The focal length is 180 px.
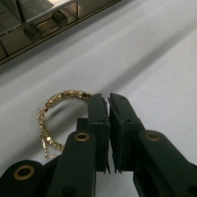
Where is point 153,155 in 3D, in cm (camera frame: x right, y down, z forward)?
(1.9, 1.9, 6.2)

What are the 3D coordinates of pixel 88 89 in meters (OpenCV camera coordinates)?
(-0.008, -0.007, 0.135)

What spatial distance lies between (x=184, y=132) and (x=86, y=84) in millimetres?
77

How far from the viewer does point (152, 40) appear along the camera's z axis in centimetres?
16.7

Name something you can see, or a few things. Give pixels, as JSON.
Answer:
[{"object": "thin gold chain", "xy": [53, 102]}]

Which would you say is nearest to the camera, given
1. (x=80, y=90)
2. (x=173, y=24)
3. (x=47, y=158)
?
(x=47, y=158)

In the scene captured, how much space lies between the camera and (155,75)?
14.7 centimetres

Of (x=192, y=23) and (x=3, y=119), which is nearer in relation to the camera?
(x=3, y=119)

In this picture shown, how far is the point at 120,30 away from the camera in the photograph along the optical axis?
0.170 m

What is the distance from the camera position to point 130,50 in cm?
15.8

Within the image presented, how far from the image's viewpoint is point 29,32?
13.0 centimetres

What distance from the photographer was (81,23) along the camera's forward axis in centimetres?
17.0

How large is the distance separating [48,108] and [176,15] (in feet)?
0.531

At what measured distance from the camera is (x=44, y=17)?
5.34 inches

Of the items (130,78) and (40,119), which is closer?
(40,119)

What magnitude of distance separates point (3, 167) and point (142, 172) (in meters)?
0.081

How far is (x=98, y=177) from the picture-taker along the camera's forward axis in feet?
0.341

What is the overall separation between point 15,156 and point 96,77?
7.9cm
